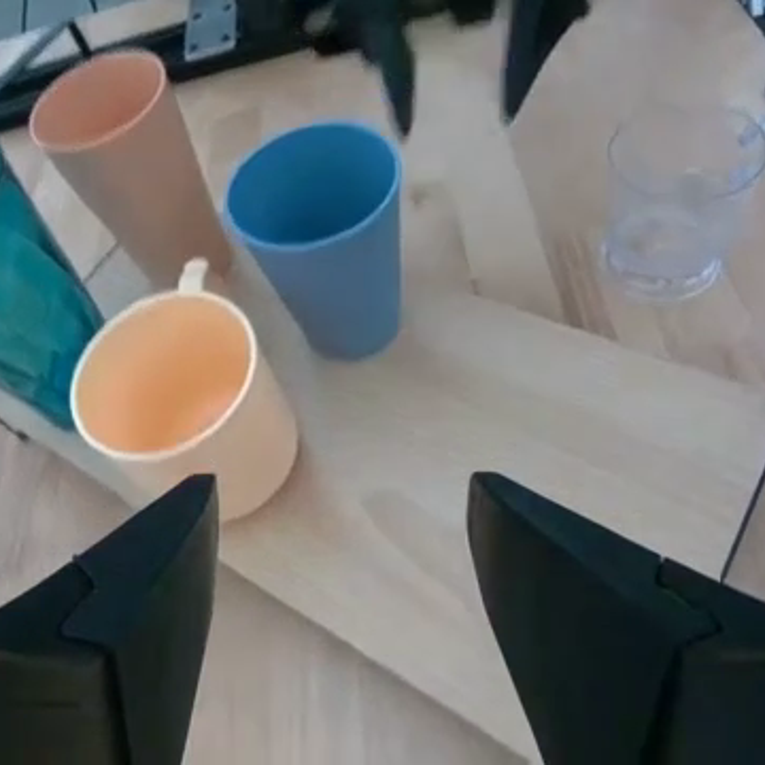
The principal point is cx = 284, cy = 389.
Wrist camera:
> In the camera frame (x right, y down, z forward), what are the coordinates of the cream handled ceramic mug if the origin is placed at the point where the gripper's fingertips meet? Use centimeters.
(-6.2, -0.7, 24.1)
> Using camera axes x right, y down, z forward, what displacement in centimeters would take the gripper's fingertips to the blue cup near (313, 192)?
(0.5, -11.8, 23.7)
